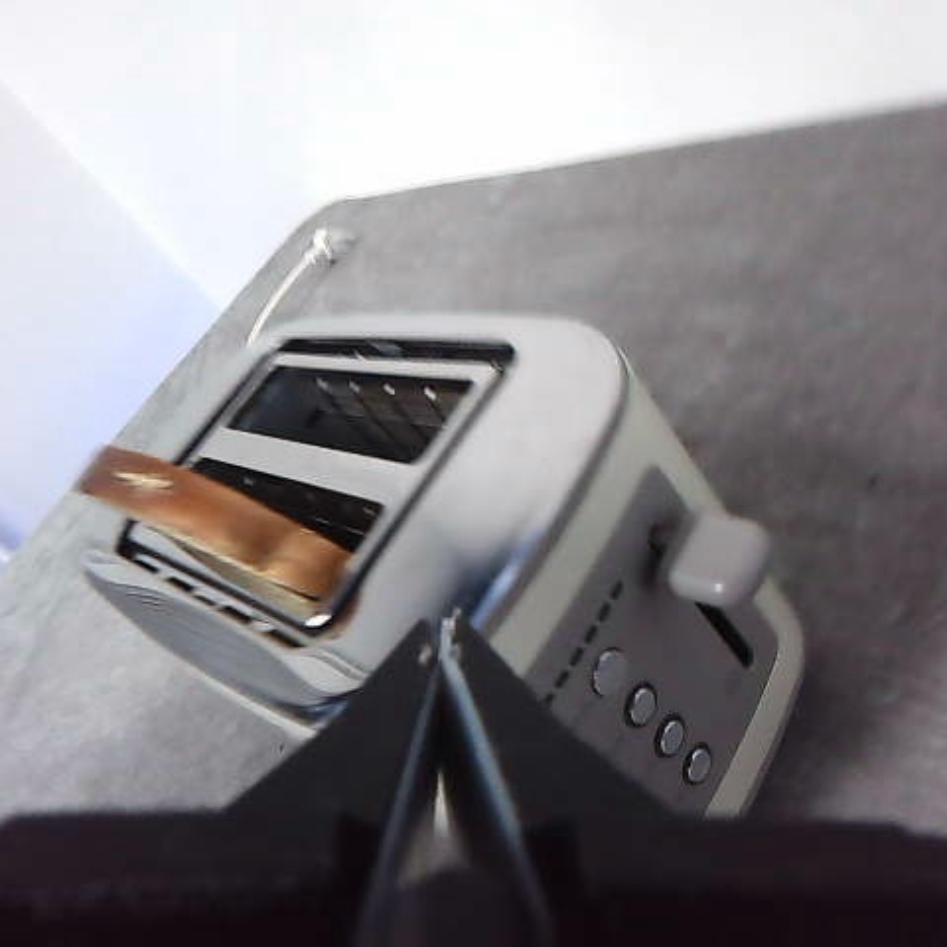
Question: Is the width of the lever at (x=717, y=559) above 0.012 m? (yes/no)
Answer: yes

